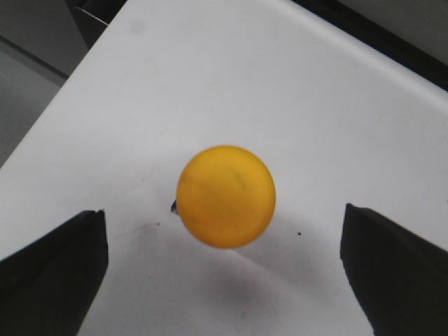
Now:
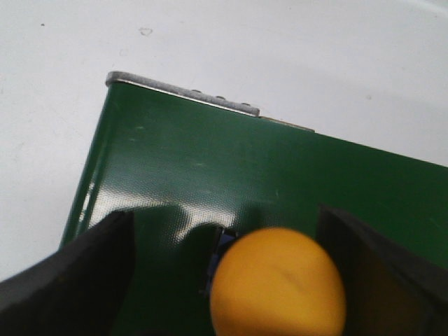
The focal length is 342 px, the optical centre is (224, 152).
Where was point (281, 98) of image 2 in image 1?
out of view
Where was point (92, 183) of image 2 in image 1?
out of view
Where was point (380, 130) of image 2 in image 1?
out of view
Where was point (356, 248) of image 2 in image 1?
on the gripper
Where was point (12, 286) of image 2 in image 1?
on the gripper
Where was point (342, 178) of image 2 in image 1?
out of view
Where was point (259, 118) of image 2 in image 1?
out of view
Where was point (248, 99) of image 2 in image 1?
out of view
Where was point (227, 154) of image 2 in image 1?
out of view
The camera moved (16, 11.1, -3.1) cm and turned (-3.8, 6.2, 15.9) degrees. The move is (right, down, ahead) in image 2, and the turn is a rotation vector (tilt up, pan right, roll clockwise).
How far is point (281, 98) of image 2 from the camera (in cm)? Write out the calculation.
Same point in image 1: out of view, so can't triangulate
Depth ≈ 26.7 cm
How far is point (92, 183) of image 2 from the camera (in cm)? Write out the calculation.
Same point in image 1: out of view, so can't triangulate
Depth ≈ 16.6 cm
